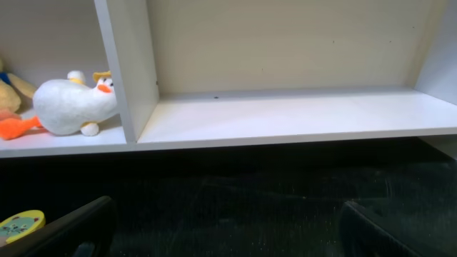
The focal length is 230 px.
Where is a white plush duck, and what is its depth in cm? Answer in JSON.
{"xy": [72, 106], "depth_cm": 30.1}
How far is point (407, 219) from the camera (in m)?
0.30
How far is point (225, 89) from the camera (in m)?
0.48
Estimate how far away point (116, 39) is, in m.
0.26
